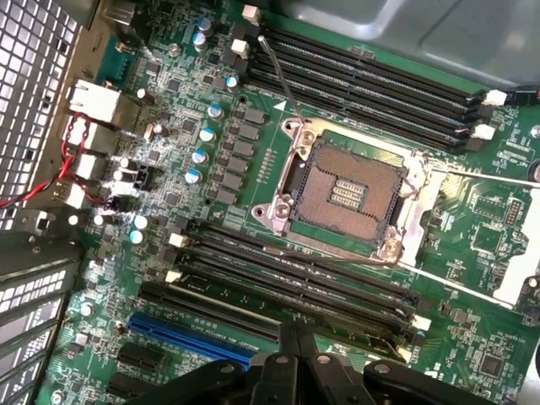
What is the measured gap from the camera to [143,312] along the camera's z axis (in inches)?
8.21

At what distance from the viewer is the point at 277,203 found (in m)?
0.200

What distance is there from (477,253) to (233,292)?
6.00 inches

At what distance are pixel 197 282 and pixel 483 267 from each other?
0.575ft

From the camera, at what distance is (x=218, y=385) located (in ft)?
0.294

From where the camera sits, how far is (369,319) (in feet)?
0.664

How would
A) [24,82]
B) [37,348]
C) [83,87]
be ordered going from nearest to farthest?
[24,82] < [83,87] < [37,348]

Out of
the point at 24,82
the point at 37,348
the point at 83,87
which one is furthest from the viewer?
the point at 37,348

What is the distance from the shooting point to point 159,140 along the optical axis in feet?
0.677

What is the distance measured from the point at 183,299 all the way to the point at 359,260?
109mm

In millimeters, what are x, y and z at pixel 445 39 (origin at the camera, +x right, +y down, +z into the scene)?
(95, -90, 177)

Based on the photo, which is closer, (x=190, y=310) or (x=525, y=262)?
(x=525, y=262)

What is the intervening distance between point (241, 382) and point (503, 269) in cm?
18.4

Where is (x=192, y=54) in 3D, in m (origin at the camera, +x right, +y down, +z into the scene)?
(-0.048, -0.095, 0.205)

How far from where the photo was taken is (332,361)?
0.106 m

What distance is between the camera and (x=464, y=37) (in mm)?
171

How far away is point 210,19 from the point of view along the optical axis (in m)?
0.204

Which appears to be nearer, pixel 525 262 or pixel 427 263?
pixel 525 262

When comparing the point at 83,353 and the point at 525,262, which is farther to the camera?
the point at 83,353

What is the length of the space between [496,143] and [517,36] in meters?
0.066

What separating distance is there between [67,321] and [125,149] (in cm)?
11.5

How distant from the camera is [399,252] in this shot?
7.90 inches

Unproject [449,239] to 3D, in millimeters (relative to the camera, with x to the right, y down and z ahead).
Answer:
(112, 20, 205)
